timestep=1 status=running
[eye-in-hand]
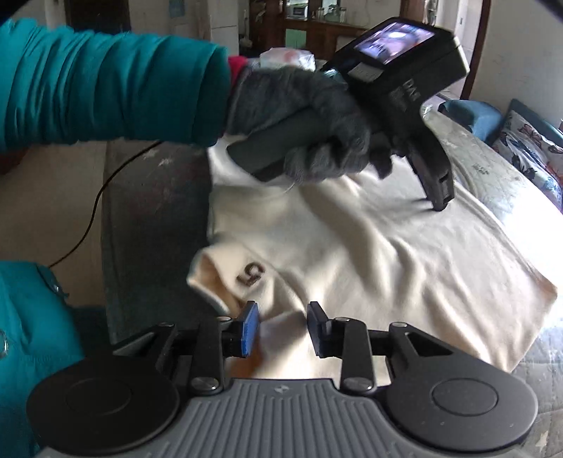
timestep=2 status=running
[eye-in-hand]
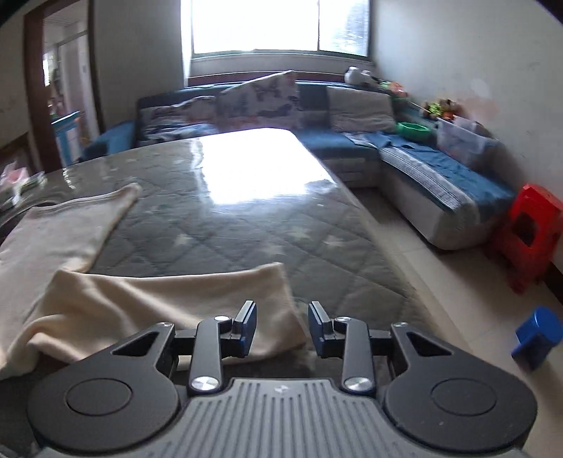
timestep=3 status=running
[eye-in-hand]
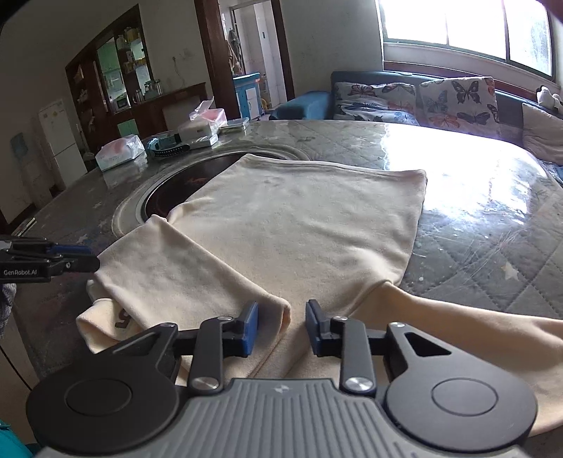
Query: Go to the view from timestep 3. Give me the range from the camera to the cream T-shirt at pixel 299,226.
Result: 25.7 centimetres
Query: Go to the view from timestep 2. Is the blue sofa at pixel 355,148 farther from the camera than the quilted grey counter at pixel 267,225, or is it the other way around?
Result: The blue sofa
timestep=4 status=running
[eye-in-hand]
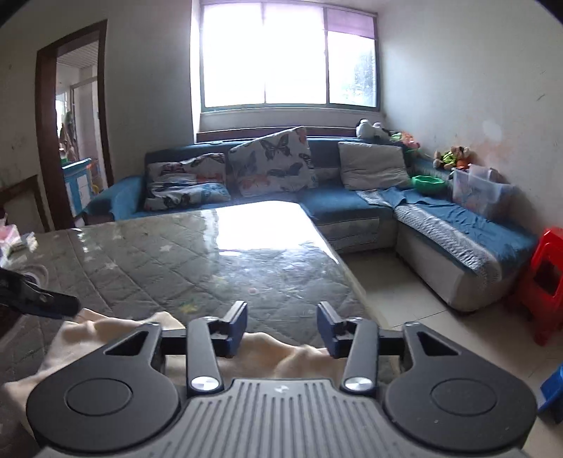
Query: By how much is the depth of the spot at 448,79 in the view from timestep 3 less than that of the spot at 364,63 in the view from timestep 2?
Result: 115.1 centimetres
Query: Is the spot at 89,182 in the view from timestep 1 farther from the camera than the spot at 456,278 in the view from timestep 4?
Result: Yes
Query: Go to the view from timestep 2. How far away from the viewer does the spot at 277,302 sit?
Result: 19.6 centimetres
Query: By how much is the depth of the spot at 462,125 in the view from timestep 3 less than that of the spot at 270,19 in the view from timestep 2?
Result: 69.8 centimetres
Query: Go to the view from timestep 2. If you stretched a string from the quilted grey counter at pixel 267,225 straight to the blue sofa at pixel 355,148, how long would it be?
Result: 152.0 centimetres
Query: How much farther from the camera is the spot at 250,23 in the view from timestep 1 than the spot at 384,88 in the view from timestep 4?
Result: 86.0 centimetres
